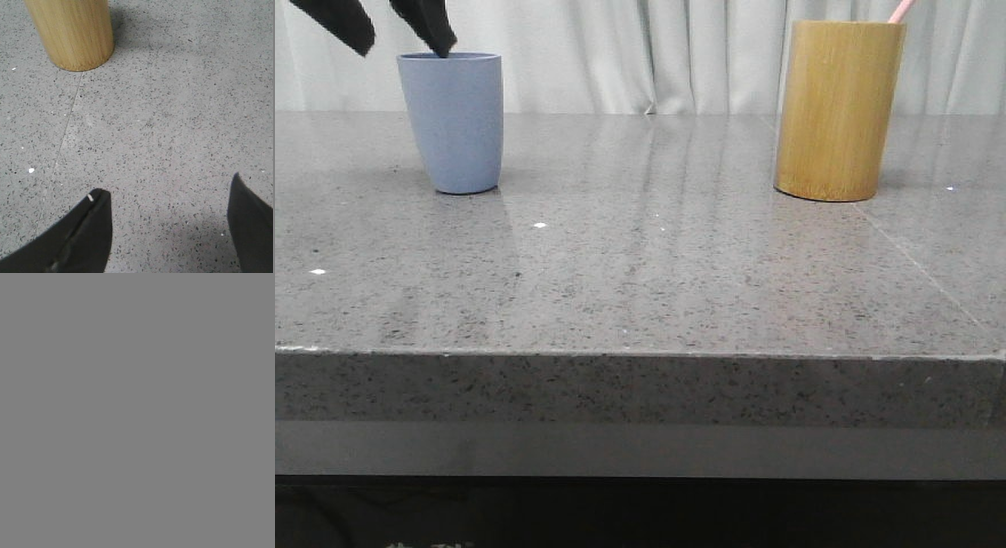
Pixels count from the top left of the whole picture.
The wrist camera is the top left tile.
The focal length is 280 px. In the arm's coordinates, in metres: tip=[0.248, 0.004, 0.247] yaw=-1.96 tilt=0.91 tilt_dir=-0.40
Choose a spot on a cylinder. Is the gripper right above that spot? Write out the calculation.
Cylinder: at (74, 31)
Where the gripper would land: (169, 255)
Gap right in the image: about -0.088 m
Gap up in the image: about 0.196 m
Image right, in the arm's axes = (cos(yaw), sin(yaw)) = (cos(-1.96), sin(-1.96)) = (-0.379, -0.925)
Image up, in the arm's axes = (-sin(yaw), cos(yaw)) = (0.925, -0.379)
Move = gap right * image right + gap up * image up = -0.088 * (-0.379, -0.925) + 0.196 * (0.925, -0.379) = (0.215, 0.007) m
Goal = tip + move = (0.248, 0.004) + (0.215, 0.007) = (0.463, 0.011) m
Distance to move = sqrt(0.215^2 + 0.007^2) = 0.215 m
Lined up (within 0.02 m)? 0.215 >= 0.02, so no
